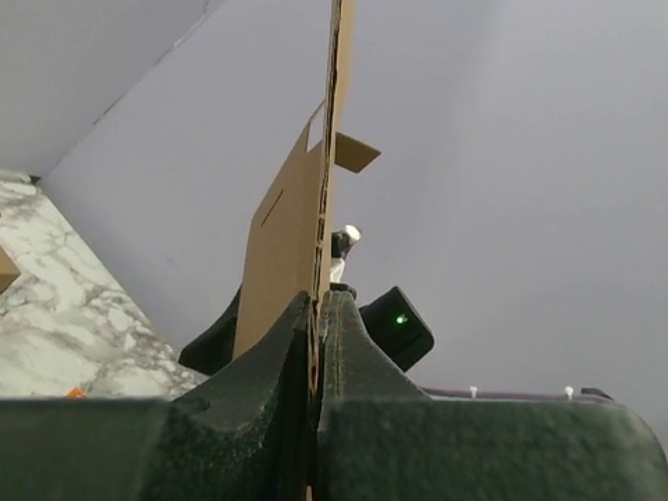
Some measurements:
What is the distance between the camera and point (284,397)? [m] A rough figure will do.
0.08m or so.

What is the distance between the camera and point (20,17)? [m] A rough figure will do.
0.65m or so.

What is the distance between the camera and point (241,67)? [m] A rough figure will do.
0.89m or so.

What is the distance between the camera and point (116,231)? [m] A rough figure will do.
0.92m or so.

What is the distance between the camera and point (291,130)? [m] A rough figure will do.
0.88m or so.

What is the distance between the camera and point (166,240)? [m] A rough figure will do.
0.91m or so.

